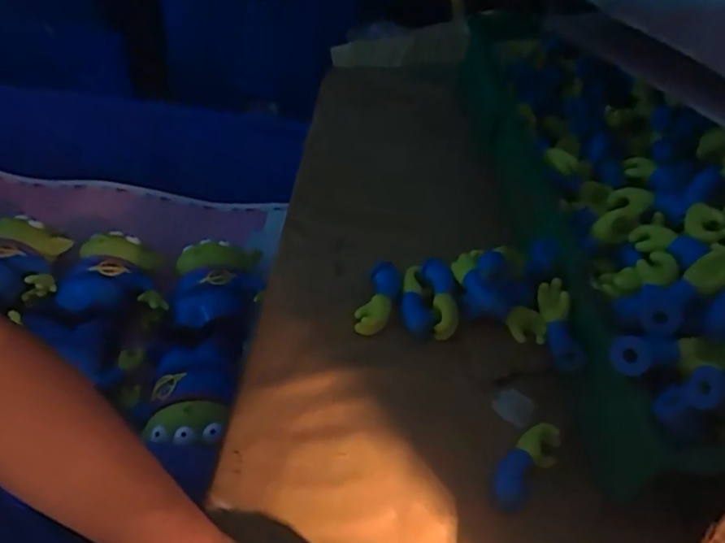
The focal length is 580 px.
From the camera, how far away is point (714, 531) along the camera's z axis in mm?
191

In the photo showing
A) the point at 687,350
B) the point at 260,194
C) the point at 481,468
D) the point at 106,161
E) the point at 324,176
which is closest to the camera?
the point at 687,350

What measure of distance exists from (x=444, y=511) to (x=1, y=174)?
90.6cm

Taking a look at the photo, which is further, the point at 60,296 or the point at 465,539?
the point at 60,296

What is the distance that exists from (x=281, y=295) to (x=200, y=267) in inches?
9.27

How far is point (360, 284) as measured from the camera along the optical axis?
49.6 cm

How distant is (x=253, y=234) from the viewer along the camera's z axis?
86.4 cm

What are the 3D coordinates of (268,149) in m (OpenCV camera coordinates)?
(-0.134, -0.174, 0.832)

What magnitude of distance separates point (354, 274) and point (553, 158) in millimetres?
203

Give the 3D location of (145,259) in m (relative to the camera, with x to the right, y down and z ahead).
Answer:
(-0.269, -0.015, 0.723)

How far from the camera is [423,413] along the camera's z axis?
0.408 m

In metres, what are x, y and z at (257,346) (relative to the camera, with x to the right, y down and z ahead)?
(-0.080, 0.057, 0.439)

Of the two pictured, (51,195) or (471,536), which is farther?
(51,195)

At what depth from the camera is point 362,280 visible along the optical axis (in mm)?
499

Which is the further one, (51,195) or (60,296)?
(51,195)

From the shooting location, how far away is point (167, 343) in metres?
0.628

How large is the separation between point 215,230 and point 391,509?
60.5cm

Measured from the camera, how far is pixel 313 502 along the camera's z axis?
0.357 meters

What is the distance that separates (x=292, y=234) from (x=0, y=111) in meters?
0.731

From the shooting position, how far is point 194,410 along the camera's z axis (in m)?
0.541

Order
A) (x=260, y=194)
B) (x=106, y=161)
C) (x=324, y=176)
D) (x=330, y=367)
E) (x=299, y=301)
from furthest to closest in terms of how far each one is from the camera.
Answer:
(x=106, y=161)
(x=260, y=194)
(x=324, y=176)
(x=299, y=301)
(x=330, y=367)

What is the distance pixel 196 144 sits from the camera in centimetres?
89.5

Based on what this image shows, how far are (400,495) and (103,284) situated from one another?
469 mm
